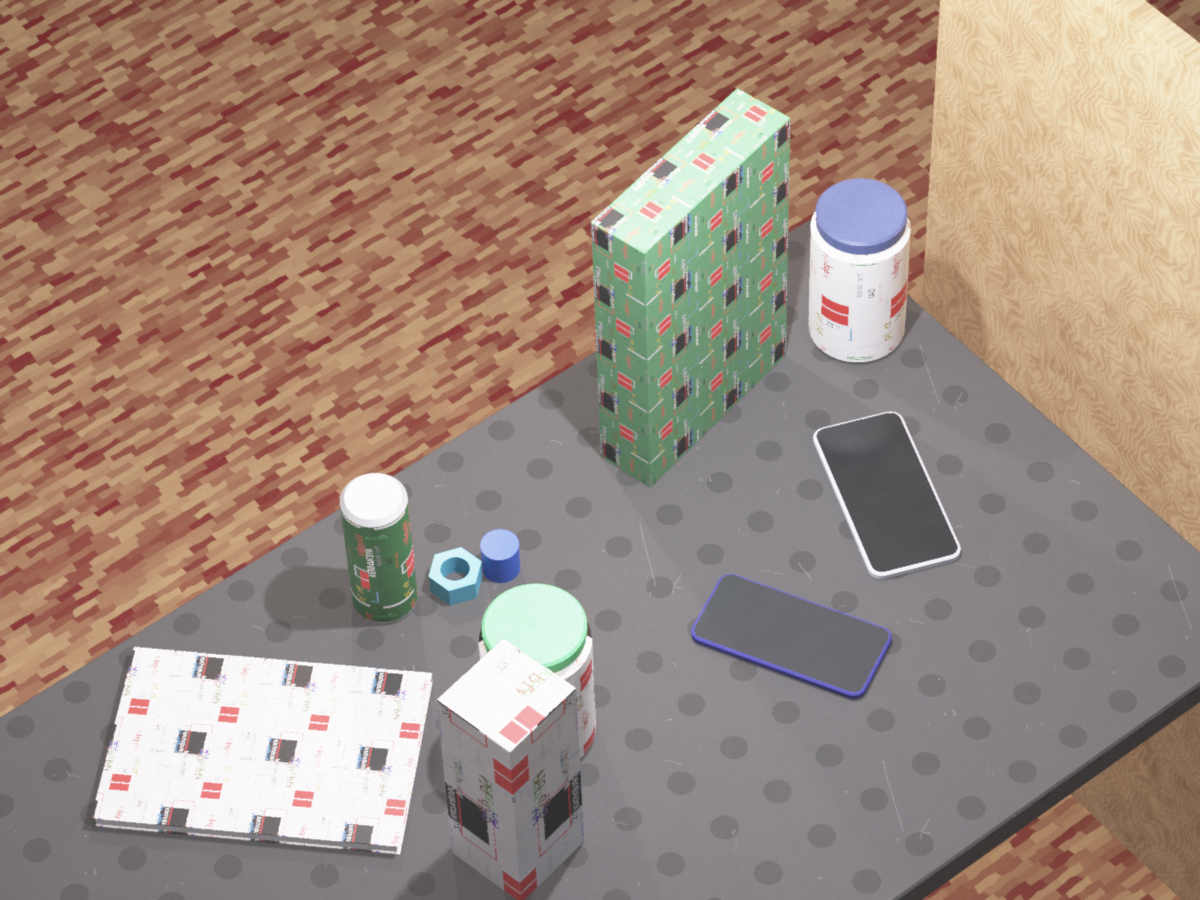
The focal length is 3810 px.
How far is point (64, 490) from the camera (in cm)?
412.7
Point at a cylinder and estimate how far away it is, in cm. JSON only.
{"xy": [500, 556], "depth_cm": 306.4}
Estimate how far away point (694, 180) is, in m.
2.964
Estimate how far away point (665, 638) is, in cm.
304.7
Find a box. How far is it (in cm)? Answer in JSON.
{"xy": [691, 286], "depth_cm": 301.4}
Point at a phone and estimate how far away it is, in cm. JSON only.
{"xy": [791, 636], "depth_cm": 303.4}
